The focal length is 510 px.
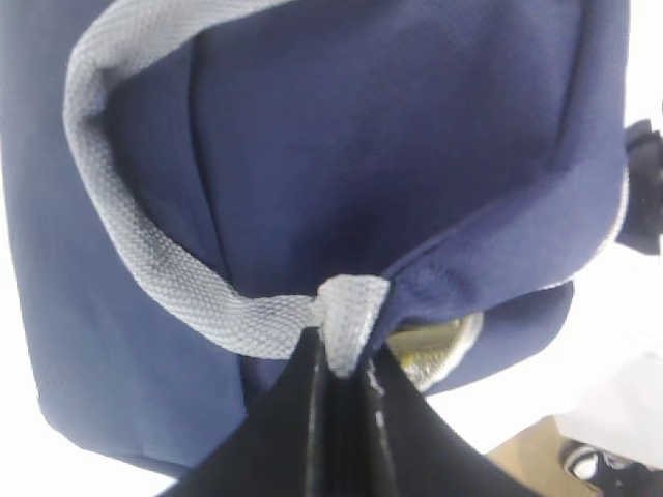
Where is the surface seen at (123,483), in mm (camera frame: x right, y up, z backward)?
(-105, -127, -260)

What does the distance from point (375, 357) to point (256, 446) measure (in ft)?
0.114

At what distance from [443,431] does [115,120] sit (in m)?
0.116

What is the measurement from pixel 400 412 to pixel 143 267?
0.085 m

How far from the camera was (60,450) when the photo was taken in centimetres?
24.5

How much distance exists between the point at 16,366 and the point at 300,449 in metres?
0.216

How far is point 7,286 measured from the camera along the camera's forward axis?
0.753 feet

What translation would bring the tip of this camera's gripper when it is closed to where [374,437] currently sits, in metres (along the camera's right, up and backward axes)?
(0.004, 0.001, 0.045)

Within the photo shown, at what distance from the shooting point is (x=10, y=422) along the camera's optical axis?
0.763 ft

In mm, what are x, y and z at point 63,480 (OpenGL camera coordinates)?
(-129, -120, -248)

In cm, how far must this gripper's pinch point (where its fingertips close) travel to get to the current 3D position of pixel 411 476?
5.7

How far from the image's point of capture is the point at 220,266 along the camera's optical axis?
144 millimetres

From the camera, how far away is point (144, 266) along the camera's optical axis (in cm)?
13.7

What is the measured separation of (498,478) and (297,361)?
0.145ft

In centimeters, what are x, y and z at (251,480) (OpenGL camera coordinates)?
(-1.0, -3.1, -6.3)

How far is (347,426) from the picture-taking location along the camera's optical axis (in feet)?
0.308

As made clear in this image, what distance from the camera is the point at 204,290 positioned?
0.139m

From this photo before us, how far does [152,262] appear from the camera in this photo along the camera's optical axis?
138 mm

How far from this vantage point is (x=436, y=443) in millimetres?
73
